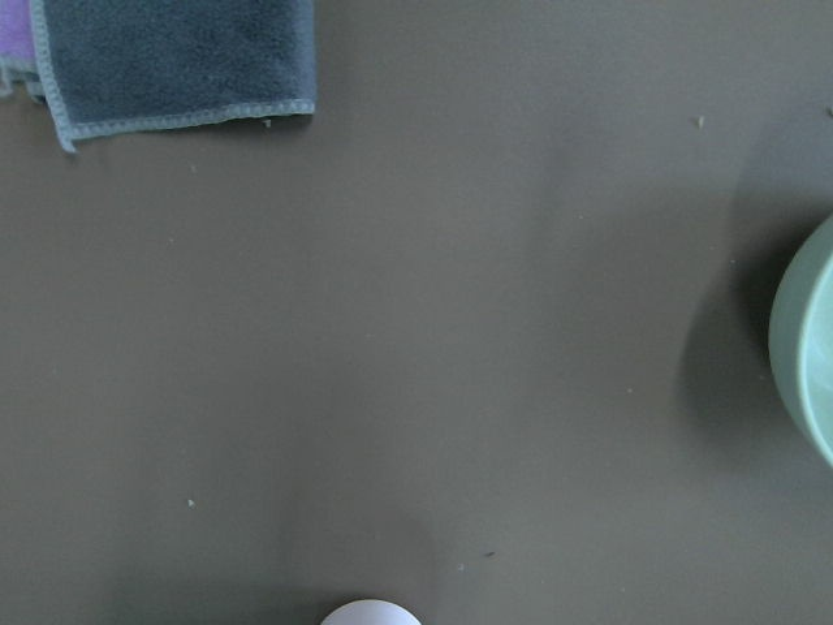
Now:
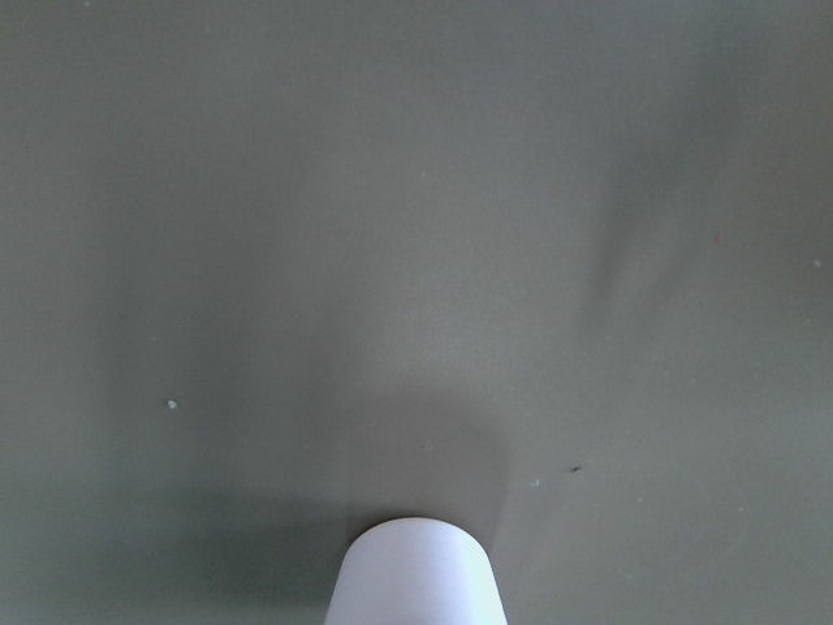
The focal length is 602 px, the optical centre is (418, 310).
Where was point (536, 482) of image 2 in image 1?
[462, 566]
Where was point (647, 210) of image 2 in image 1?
[514, 358]
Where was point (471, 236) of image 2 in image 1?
[402, 376]
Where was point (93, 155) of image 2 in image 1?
[162, 327]
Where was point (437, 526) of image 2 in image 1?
[387, 606]
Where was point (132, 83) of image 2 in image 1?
[193, 284]
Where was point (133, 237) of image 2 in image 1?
[180, 379]
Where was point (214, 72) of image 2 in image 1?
[243, 278]
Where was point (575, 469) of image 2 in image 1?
[490, 554]
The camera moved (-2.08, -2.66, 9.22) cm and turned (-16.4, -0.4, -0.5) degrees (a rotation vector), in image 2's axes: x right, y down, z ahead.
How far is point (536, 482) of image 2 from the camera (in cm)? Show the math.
Match in image 1: (462, 566)
Lens distortion: small
With the camera's turn undone = (462, 566) rotated by (16.4, 0.4, 0.5) degrees = (462, 380)
Disparity in y = 380 - 482 = -102 px
Pixels from centre = 380 - 310 = 70 px
Depth = (focal length * move down - pixels from centre * move ahead) / disparity = (602 * (-2.66) - 70 * 9.22) / (-102) = (-1601.32 - 645.4) / (-102) = -2246.72 / (-102) = 22.0 cm
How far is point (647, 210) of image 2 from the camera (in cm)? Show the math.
Match in image 1: (514, 358)
Lens distortion: small
With the camera's turn undone = (514, 358) rotated by (16.4, 0.4, 0.5) degrees = (520, 185)
Disparity in x = 520 - 647 = -127 px
Pixels from centre = 520 - 418 = 102 px
Depth = (focal length * move right - pixels from centre * move ahead) / disparity = (602 * (-2.08) - 102 * 9.22) / (-127) = (-1252.16 - 940.44) / (-127) = -2192.6 / (-127) = 17.3 cm
